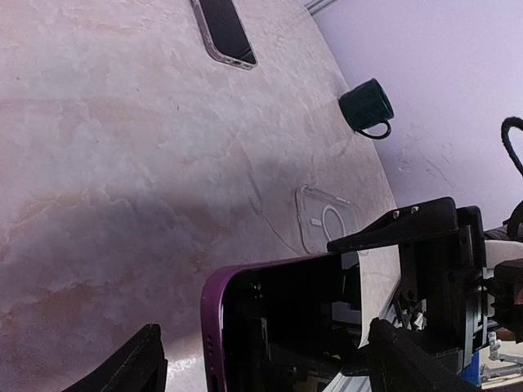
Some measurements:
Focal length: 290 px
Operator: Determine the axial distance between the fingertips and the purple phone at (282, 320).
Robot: 0.007 m
